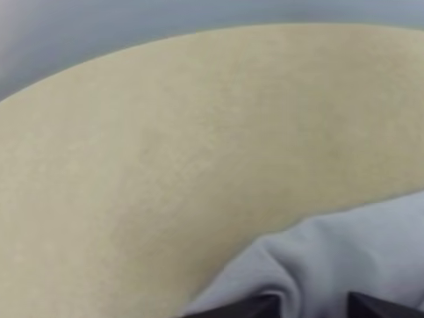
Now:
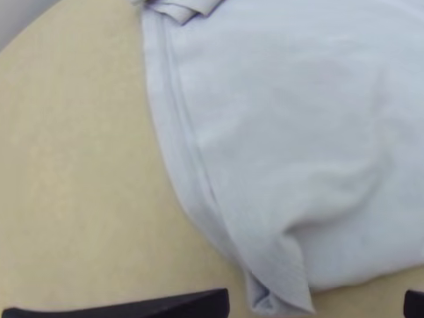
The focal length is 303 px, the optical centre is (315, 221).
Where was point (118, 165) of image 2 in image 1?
out of view
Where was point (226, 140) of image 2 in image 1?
out of view
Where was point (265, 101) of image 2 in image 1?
out of view
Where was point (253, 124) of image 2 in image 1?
out of view
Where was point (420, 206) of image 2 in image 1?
out of view
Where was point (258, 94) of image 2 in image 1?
out of view
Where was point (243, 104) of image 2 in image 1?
out of view
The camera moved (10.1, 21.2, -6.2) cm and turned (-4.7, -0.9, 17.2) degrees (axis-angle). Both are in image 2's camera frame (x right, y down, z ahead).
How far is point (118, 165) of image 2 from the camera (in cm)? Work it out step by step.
Same point in image 1: out of view, so can't triangulate
Estimated depth ≈ 16.4 cm
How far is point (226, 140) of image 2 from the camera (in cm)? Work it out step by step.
Same point in image 1: out of view, so can't triangulate
Estimated depth ≈ 17.4 cm
